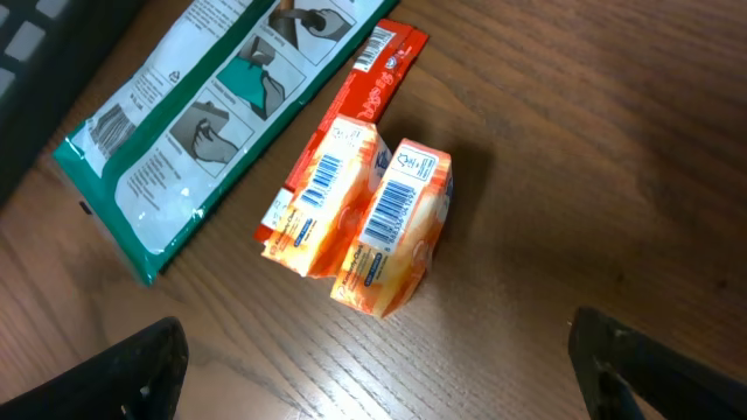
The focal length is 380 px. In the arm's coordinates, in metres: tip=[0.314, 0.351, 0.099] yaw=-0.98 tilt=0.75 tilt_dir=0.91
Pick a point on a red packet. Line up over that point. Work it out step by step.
Red packet: at (395, 44)
Going straight down, the gripper lands at: (428, 331)
Gap right in the picture ~ -0.012 m
Gap up in the picture ~ 0.162 m
Picture right, in the arm's axes = (cos(yaw), sin(yaw)) = (cos(-0.98), sin(-0.98)) = (0.557, -0.830)
Picture up, in the arm's axes = (-sin(yaw), cos(yaw)) = (0.830, 0.557)
Move = gap right * picture right + gap up * picture up = -0.012 * (0.557, -0.830) + 0.162 * (0.830, 0.557) = (0.128, 0.100) m
Target = tip + move = (0.314, 0.351) + (0.128, 0.100) = (0.442, 0.451) m
Distance to move = sqrt(0.128**2 + 0.100**2) = 0.162 m
Already lined up (within 0.02 m)? 0.162 >= 0.02, so no
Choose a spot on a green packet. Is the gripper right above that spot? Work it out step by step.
Green packet: at (248, 56)
Going straight down, the gripper lands at: (428, 331)
Gap right in the picture ~ -0.106 m
Gap up in the picture ~ 0.167 m
Picture right, in the arm's axes = (cos(yaw), sin(yaw)) = (cos(-0.98), sin(-0.98)) = (0.557, -0.830)
Picture up, in the arm's axes = (-sin(yaw), cos(yaw)) = (0.830, 0.557)
Move = gap right * picture right + gap up * picture up = -0.106 * (0.557, -0.830) + 0.167 * (0.830, 0.557) = (0.080, 0.181) m
Target = tip + move = (0.314, 0.351) + (0.080, 0.181) = (0.394, 0.532) m
Distance to move = sqrt(0.080**2 + 0.181**2) = 0.198 m
Lined up (within 0.02 m)? 0.198 >= 0.02, so no
